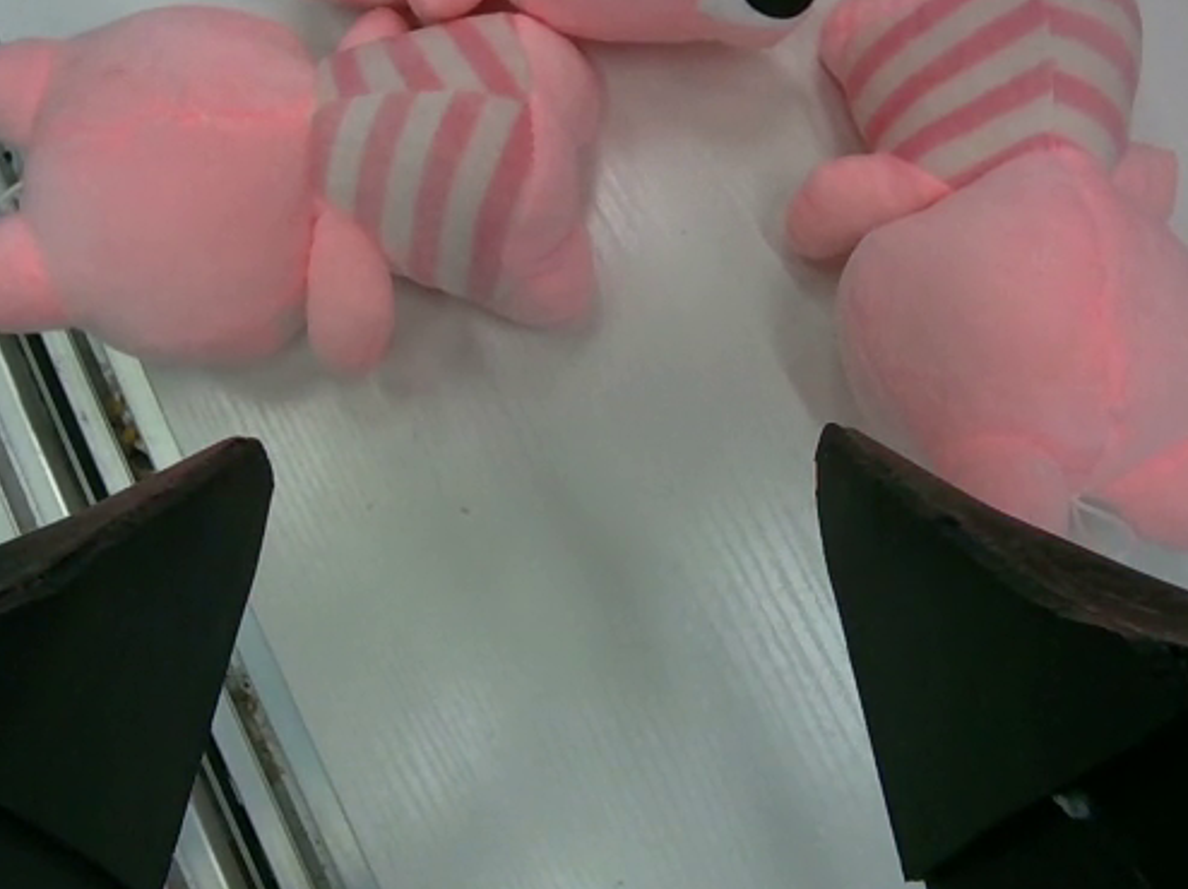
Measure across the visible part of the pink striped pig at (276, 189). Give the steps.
Real size ~ 16.1 cm
Endpoints: (22, 183), (583, 197)
Size in pixels = sqrt((583 - 22)**2 + (197 - 183)**2) = 561 px
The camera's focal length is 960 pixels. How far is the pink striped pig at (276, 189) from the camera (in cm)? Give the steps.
Depth = focal length * real size / size in pixels = 960 * 16.1 / 561 = 27.6 cm
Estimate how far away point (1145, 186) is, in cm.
29.0
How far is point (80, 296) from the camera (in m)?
0.27
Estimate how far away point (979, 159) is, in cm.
27.3
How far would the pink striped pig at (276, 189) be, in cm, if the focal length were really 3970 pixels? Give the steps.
Depth = focal length * real size / size in pixels = 3970 * 16.1 / 561 = 113.9 cm
